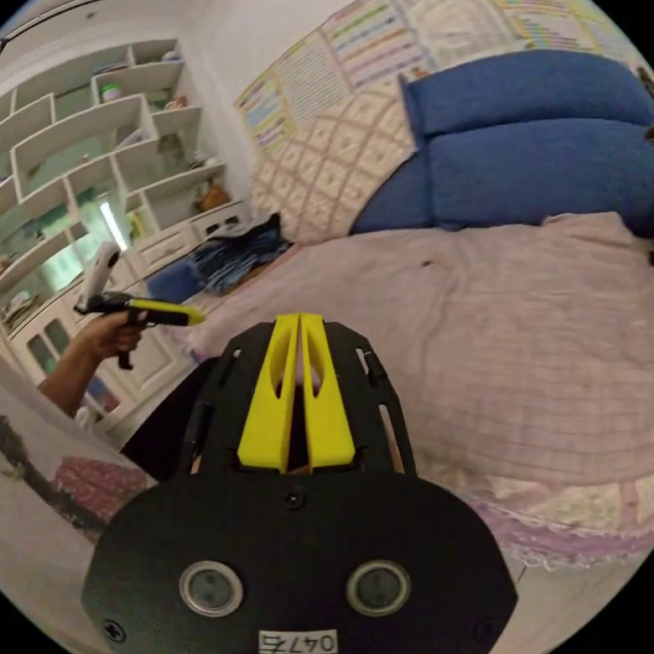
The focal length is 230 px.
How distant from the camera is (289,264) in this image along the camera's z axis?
1.26 m

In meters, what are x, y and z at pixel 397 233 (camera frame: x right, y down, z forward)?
(0.351, -0.453, 1.069)

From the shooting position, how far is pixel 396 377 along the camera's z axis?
0.40 metres

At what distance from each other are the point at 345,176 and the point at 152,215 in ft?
6.60

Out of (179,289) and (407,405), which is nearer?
(407,405)

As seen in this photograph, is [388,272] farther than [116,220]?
No

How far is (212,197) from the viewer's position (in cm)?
225.5

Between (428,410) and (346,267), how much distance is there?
65.5 centimetres

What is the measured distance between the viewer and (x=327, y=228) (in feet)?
4.36

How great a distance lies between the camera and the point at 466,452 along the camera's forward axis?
0.849 ft

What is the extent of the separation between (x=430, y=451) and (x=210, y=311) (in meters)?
1.12

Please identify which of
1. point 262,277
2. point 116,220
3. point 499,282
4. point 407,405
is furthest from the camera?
point 116,220

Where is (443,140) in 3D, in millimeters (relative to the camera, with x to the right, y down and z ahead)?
(546, -829, 787)

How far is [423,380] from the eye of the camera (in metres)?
0.37

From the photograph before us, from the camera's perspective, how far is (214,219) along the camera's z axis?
210.2 cm

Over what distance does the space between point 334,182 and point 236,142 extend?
5.643ft

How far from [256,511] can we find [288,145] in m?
1.82

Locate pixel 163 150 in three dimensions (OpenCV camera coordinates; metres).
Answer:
(-2.196, -2.418, 2.153)

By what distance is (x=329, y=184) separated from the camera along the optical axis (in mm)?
1181

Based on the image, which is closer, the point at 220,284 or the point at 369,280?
the point at 369,280

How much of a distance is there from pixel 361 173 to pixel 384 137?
0.733 ft

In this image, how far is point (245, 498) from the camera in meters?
0.04

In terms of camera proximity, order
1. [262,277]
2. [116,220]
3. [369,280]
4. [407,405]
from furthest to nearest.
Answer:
[116,220]
[262,277]
[369,280]
[407,405]
